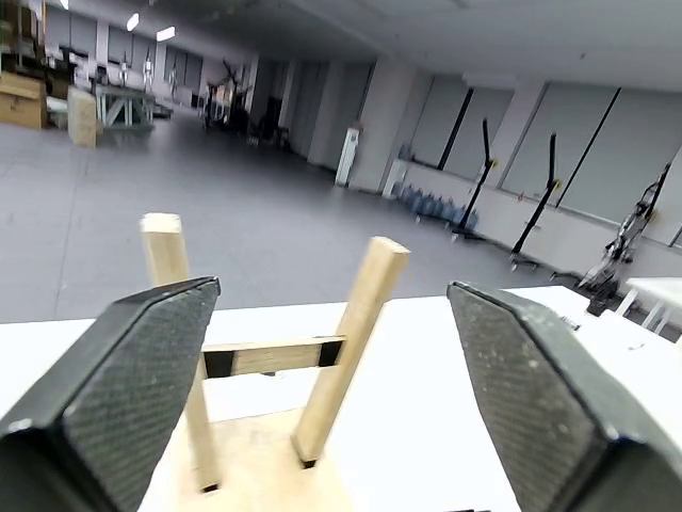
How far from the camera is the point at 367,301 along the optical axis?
22.3 centimetres

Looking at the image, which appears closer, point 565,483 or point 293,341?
point 565,483

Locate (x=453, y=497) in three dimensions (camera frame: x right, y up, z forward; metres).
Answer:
(0.118, -0.237, 0.341)

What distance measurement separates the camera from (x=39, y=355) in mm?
329

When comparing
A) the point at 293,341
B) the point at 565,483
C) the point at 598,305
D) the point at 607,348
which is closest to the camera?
the point at 565,483

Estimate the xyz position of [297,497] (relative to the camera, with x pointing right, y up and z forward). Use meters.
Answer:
(-0.035, -0.182, 0.263)

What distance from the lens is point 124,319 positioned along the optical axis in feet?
0.205

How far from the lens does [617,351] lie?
0.865 metres

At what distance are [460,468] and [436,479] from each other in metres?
0.043

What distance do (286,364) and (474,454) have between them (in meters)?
0.318

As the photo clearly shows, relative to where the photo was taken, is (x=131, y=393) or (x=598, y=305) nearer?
(x=131, y=393)

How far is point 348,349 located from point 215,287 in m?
0.155

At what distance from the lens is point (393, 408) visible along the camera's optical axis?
429 mm

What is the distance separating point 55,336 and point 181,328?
397 millimetres

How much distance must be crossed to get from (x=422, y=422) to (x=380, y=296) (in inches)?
11.06

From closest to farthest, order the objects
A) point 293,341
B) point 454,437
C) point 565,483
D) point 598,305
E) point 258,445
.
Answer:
point 565,483, point 293,341, point 258,445, point 454,437, point 598,305

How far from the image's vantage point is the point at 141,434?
6.1 cm

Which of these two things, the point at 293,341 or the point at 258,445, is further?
the point at 258,445

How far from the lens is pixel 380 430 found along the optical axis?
1.271 ft

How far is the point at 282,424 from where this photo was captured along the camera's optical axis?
350 mm

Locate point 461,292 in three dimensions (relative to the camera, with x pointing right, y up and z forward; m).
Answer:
(0.033, -0.005, 0.088)

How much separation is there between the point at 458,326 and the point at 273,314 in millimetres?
463

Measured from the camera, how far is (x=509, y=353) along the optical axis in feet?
0.218
